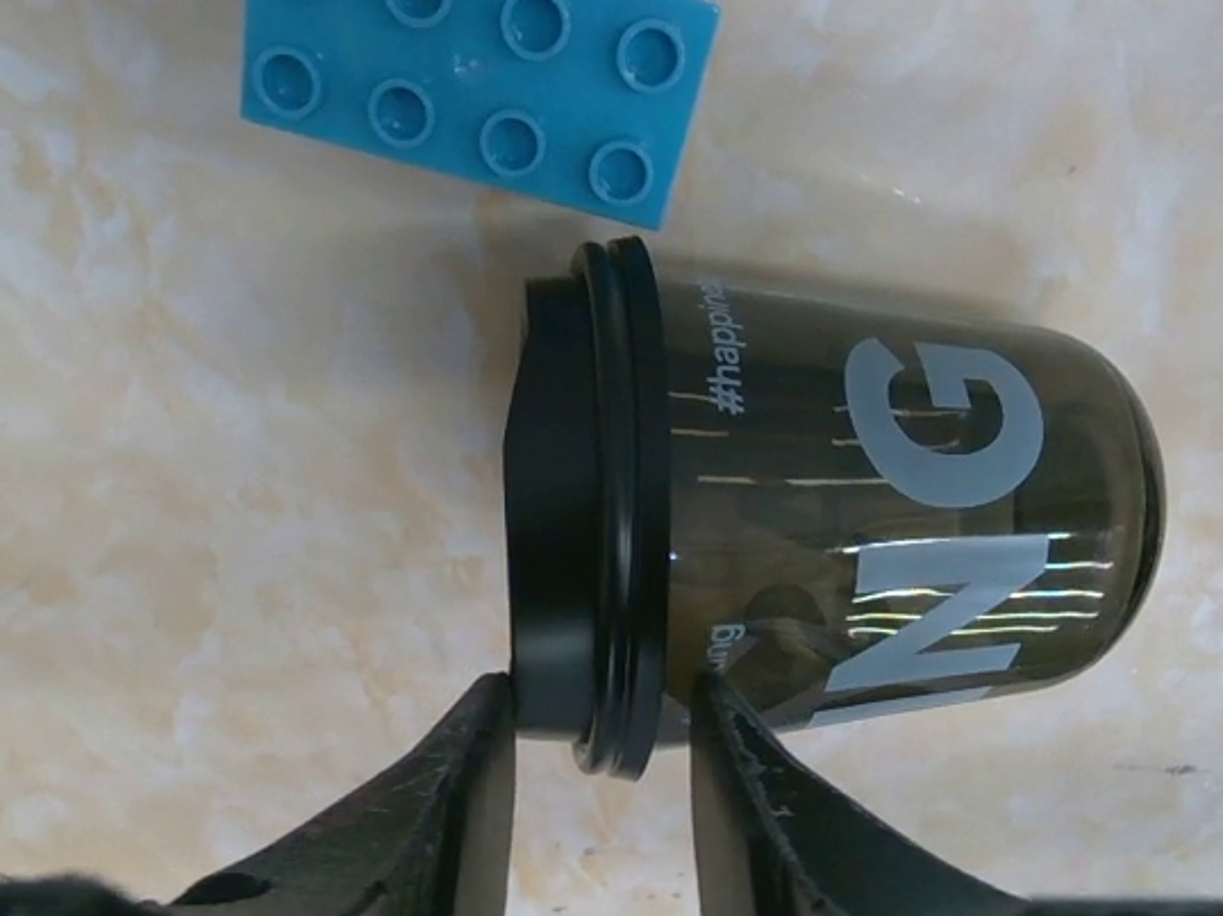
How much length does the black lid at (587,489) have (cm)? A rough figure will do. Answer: 8 cm
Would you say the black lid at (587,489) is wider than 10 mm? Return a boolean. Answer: True
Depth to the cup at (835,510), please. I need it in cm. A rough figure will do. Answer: 14 cm
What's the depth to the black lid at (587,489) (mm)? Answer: 130 mm
